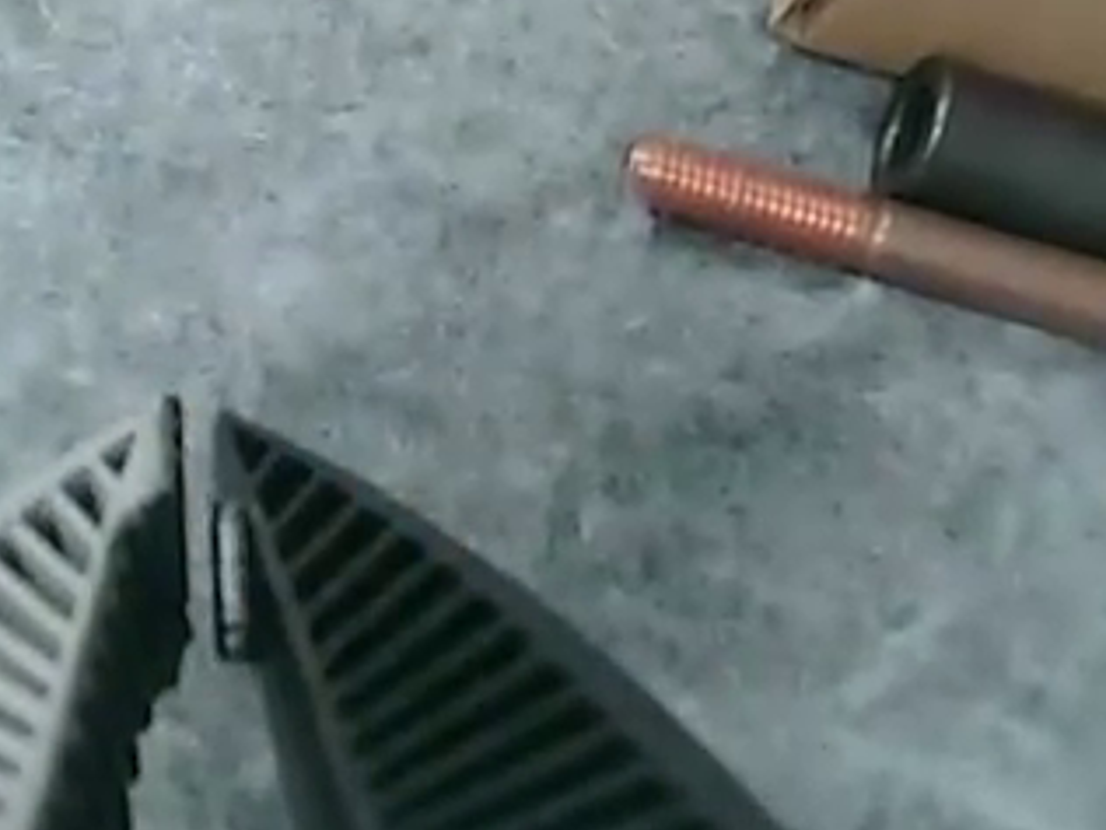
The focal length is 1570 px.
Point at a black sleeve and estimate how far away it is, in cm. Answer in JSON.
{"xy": [1044, 162], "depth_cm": 18.9}
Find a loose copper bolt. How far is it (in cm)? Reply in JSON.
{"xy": [932, 253], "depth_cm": 19.0}
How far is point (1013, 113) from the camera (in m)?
0.190
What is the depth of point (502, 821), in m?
0.087
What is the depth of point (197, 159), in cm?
18.6
